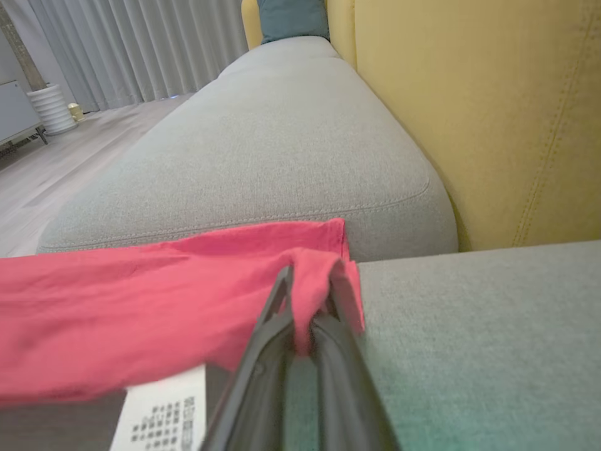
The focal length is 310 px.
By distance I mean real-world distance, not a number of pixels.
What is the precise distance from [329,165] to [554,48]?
22.8 centimetres

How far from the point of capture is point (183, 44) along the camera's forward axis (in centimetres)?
309.9

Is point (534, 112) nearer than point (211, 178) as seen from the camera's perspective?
Yes

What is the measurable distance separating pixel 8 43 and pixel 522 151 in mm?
3686

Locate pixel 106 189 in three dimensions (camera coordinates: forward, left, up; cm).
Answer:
(43.9, 27.5, 5.1)

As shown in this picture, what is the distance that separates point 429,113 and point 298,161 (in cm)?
21.5

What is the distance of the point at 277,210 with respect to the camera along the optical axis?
1.157 ft

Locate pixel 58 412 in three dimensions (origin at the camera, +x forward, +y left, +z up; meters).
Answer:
(0.135, 0.115, -0.089)

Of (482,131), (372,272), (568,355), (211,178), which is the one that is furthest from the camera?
(211,178)

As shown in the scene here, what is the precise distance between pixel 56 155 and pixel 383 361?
2718 mm

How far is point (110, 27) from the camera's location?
119.01 inches

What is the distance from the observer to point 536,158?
0.911 feet

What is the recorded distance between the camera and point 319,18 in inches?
84.33

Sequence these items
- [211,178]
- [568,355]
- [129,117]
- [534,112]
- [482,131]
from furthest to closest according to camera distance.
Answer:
[129,117] → [211,178] → [482,131] → [534,112] → [568,355]

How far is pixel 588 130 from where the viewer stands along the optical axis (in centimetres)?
24.4

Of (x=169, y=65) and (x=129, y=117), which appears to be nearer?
(x=129, y=117)

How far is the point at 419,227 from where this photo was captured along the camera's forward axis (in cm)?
34.7

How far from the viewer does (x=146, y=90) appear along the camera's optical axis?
3.32 m

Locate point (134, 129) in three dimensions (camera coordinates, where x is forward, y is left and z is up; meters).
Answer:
(2.381, 1.255, 0.727)

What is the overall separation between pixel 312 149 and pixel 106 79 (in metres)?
3.76

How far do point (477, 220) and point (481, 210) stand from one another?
1.3 cm

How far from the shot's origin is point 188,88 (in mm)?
3301

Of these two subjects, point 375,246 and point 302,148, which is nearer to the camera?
point 375,246
